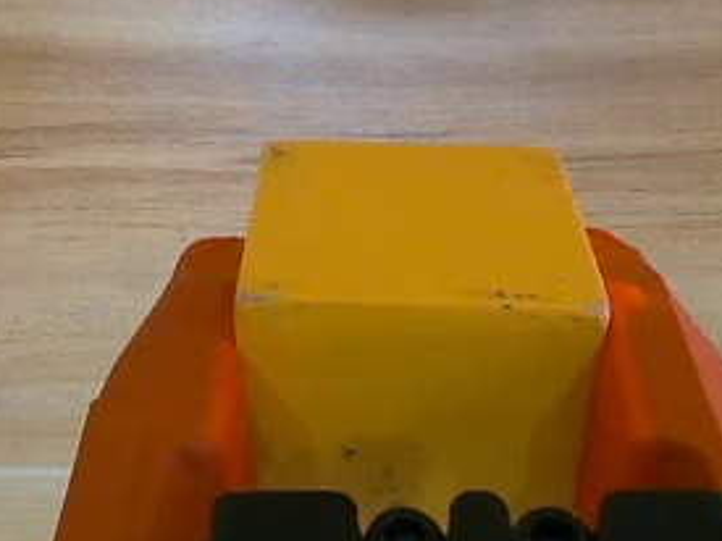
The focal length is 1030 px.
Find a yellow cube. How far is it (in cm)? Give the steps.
Location: (424, 300)
Edges: (237, 332), (602, 332)
Apparent size = 602 − 237 = 365 px
Actual size ≈ 4.1 cm
Depth = focal length × actual size / apparent size = 1030 × 4.1 / 365 = 11.6 cm
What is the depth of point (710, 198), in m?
0.249
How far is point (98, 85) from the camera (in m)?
0.235
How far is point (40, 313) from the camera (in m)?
0.264
